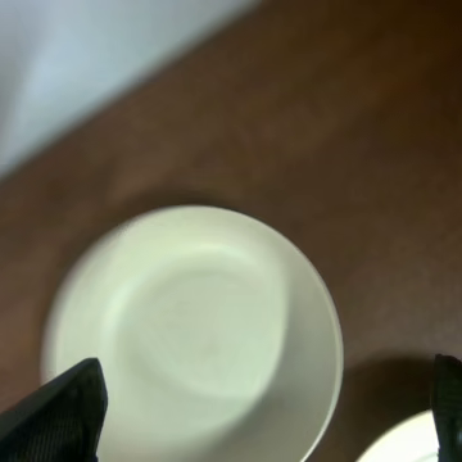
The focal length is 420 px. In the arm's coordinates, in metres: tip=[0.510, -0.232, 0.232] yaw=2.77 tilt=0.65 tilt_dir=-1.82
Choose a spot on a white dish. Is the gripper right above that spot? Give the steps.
White dish: pixel (194, 302)
Spot straight below the gripper: (286, 338)
Gap right in the image ≈ -0.072 m
Gap up in the image ≈ 0.027 m
Image right, in the arm's axes = (cos(yaw), sin(yaw)) = (cos(2.77), sin(2.77)) = (-0.932, 0.363)
Image up, in the arm's axes = (-sin(yaw), cos(yaw)) = (-0.363, -0.932)
Move = gap right · image right + gap up · image up = -0.072 · (-0.932, 0.363) + 0.027 · (-0.363, -0.932) = (0.057, -0.051) m
Goal = tip + move = (0.510, -0.232) + (0.057, -0.051) = (0.567, -0.283) m
Distance to move = √(0.057² + (-0.051)²) = 0.076 m
Lined up (within 0.02 m)? 0.076 ≥ 0.02, so no
